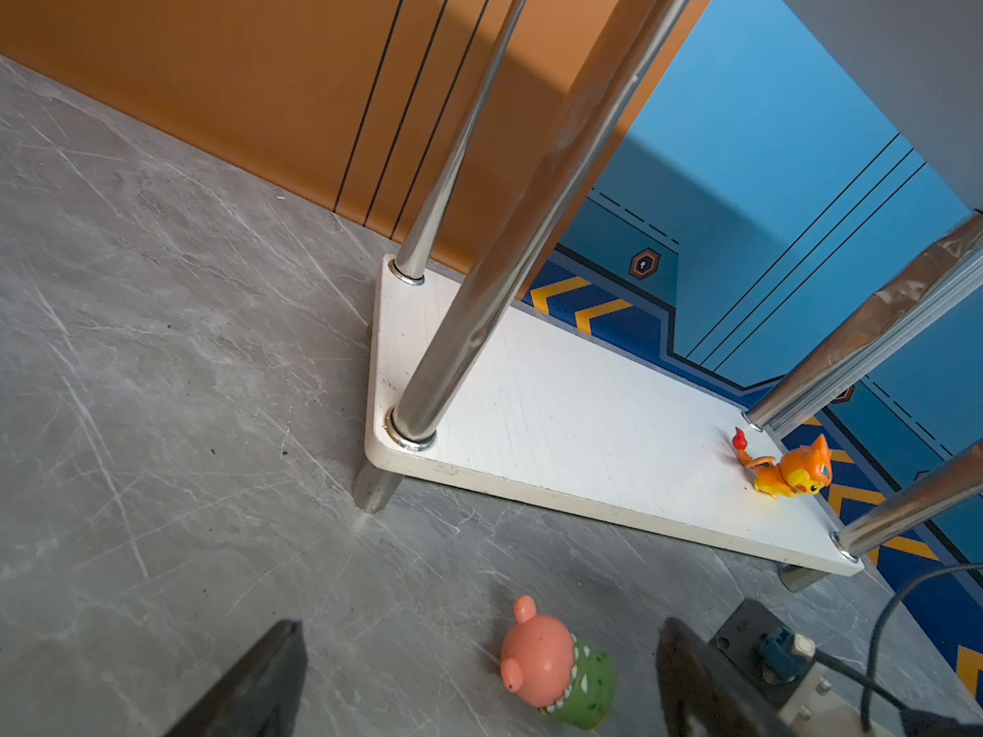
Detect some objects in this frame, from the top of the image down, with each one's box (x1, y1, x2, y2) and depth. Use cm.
- orange toy figure: [732, 428, 831, 499]; 39.1 cm
- pink and green toy: [501, 595, 615, 730]; 22.9 cm

